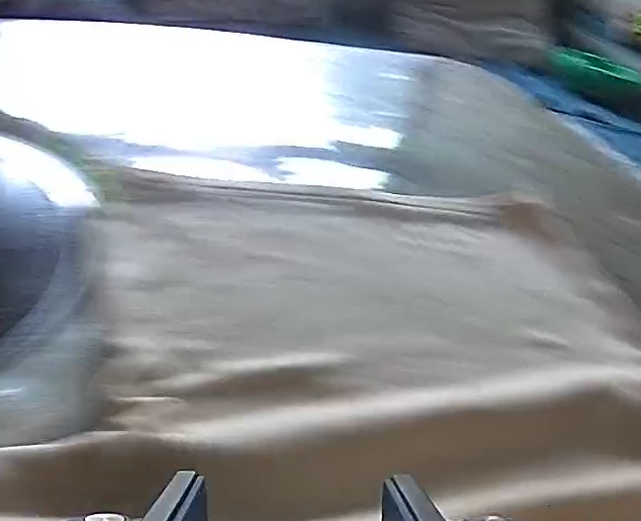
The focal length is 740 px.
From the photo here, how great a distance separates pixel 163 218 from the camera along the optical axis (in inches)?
13.90

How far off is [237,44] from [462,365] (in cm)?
43.3

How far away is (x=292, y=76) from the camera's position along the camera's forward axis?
1.984 ft

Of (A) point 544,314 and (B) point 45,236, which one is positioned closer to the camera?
(B) point 45,236

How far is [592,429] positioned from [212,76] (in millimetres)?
396

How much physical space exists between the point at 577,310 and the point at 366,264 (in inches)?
4.80

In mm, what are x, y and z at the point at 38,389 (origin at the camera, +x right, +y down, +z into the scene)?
(-103, 46, 250)

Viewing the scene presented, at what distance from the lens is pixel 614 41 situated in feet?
7.76

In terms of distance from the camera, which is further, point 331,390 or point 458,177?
point 458,177

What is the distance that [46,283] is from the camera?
0.30 metres

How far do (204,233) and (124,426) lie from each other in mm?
138

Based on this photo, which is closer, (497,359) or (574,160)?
(497,359)

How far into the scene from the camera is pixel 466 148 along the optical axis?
571 mm

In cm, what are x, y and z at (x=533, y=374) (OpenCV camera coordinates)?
(9.8, 5.1, 32.4)

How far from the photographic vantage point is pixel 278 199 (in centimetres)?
40.2

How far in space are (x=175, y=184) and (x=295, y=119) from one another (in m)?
0.17

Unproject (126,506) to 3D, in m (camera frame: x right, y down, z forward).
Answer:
(-0.061, 0.077, 0.215)

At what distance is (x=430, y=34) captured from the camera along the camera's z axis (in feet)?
7.32

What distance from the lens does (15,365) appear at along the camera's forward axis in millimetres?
258

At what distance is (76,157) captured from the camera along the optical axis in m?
0.40

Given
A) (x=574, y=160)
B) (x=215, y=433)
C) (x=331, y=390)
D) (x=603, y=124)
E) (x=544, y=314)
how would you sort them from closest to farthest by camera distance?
(x=215, y=433), (x=331, y=390), (x=544, y=314), (x=574, y=160), (x=603, y=124)

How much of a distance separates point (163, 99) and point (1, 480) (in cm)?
34.3

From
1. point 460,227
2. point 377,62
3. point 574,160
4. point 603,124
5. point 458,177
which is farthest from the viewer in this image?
point 603,124
